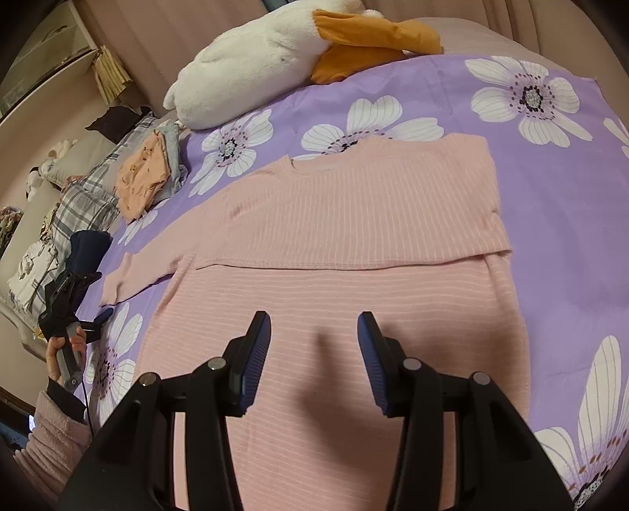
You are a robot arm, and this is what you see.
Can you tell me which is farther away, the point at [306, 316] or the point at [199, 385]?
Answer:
The point at [306, 316].
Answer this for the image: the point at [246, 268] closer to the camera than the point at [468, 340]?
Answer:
No.
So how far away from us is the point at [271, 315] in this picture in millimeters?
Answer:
196 mm.
